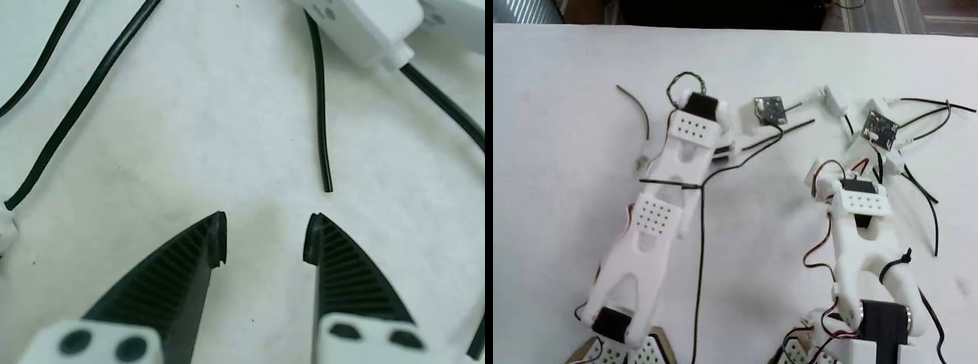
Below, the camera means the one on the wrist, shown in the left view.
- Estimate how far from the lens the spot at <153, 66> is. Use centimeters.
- about 17.0cm
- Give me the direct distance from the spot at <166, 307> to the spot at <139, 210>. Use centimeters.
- about 9.2cm
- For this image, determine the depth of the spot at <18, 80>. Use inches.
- about 7.3in
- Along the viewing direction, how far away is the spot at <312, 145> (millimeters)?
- about 153mm
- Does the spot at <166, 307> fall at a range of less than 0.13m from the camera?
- yes
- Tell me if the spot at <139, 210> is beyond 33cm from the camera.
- no
